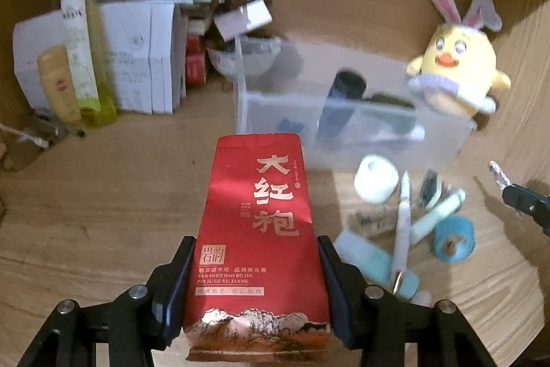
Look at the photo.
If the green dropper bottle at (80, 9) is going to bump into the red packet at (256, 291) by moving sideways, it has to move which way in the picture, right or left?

right

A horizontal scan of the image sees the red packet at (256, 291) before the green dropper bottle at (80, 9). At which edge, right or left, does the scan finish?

left

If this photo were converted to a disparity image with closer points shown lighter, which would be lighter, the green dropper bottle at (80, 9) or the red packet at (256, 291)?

the red packet

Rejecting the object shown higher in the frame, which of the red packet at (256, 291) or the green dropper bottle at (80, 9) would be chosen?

the red packet

